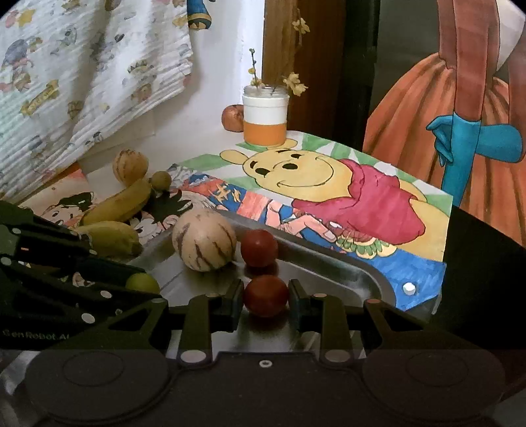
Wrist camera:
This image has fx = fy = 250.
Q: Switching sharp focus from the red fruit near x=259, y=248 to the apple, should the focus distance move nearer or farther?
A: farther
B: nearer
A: A
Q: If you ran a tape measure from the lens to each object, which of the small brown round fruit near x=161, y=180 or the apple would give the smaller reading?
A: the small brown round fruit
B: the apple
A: A
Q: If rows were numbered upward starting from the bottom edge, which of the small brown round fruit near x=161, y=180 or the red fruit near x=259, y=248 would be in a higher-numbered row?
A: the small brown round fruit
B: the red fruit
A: A
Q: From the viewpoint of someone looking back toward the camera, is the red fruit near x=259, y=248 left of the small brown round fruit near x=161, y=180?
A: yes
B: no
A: A
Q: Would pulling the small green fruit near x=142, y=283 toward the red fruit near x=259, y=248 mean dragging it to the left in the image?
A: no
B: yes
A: A
